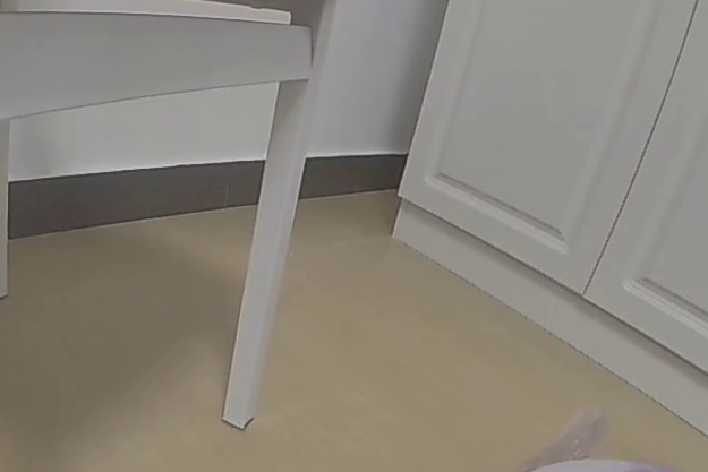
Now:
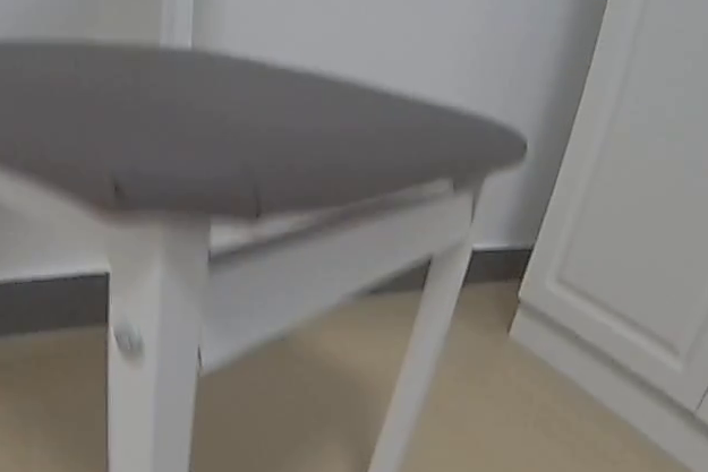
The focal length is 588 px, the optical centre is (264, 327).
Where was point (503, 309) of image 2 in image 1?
[385, 213]
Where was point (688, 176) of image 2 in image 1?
[559, 56]
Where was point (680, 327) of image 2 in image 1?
[560, 210]
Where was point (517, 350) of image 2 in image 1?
[399, 249]
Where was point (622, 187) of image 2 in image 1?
[494, 74]
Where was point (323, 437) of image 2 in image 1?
[193, 338]
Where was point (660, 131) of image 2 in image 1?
[530, 15]
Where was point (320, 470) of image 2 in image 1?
[189, 369]
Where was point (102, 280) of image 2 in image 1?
out of view
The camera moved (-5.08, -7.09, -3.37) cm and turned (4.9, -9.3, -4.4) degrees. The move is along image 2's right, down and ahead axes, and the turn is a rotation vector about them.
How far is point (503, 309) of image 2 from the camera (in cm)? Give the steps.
Same point in image 1: (385, 213)
Lens distortion: too large to triangulate
Depth ≈ 124.2 cm
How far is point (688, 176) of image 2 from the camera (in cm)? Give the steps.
Same point in image 1: (559, 56)
Lens distortion: too large to triangulate
Depth ≈ 75.6 cm
